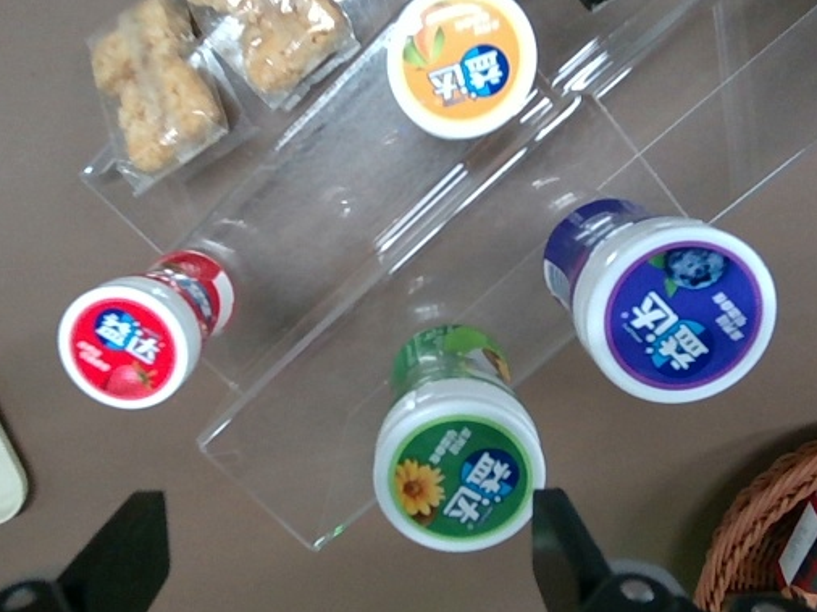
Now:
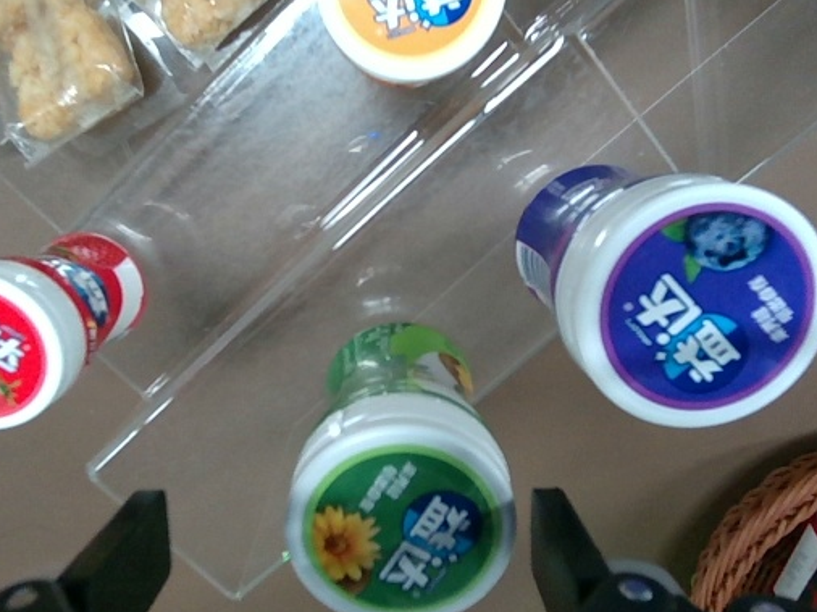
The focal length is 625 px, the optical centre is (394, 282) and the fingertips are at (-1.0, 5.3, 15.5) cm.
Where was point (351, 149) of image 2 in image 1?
[406, 180]
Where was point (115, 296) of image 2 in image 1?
[215, 303]
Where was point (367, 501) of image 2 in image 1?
[435, 456]
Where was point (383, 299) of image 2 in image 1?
[435, 305]
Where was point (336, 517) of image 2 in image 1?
[412, 467]
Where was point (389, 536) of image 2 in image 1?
[451, 482]
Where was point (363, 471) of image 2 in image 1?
[432, 434]
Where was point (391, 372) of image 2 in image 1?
[446, 363]
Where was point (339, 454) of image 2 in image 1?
[414, 422]
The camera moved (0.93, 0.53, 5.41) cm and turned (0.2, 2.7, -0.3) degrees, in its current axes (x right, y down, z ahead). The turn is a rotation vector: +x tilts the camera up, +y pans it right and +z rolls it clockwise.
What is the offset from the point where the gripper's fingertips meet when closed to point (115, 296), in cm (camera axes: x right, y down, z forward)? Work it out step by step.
In image 1: (215, 303)
Lens distortion: small
Corrected for the turn = (215, 303) rotated by (-0.2, -2.7, 0.3) degrees = (183, 304)
Disparity in x = 183 − 115 = 68 px
Pixels from centre = 183 − 394 = -211 px
Depth = (focal length × move right − pixels from centre × move ahead) / disparity = (625 × 0.93 − (-211) × 5.41) / 68 = (581.25 − (-1141.51)) / 68 = 1722.76 / 68 = 25.3 cm
Right of the camera = (x − centre x) × depth / focal length = (115 − 394) × 25.3 / 625 = -11.3 cm
Down from the camera = (y − centre y) × depth / focal length = (296 − 282) × 25.3 / 625 = 0.6 cm
Offset = (right, down, depth) − fingertips = (-11.3, 0.6, 25.3) − (-1.0, 5.3, 15.5) = (-10.3, -4.7, 9.8) cm
If I closed now, would that point be between the fingertips? no
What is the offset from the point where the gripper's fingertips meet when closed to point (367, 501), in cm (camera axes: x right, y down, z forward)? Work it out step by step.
In image 1: (435, 456)
Lens distortion: small
Corrected for the turn = (435, 456) rotated by (-0.2, -2.7, 0.3) degrees = (405, 458)
Disparity in y = 458 − 501 = -43 px
Pixels from centre = 458 − 282 = 176 px
Depth = (focal length × move down − pixels from centre × move ahead) / disparity = (625 × 0.53 − 176 × 5.41) / (-43) = (331.25 − 952.16) / (-43) = -620.91 / (-43) = 14.4 cm
Right of the camera = (x − centre x) × depth / focal length = (367 − 394) × 14.4 / 625 = -0.6 cm
Down from the camera = (y − centre y) × depth / focal length = (501 − 282) × 14.4 / 625 = 5.0 cm
Offset = (right, down, depth) − fingertips = (-0.6, 5.0, 14.4) − (-1.0, 5.3, 15.5) = (0.4, -0.3, -1.1) cm
If I closed now, would that point be between the fingertips? yes
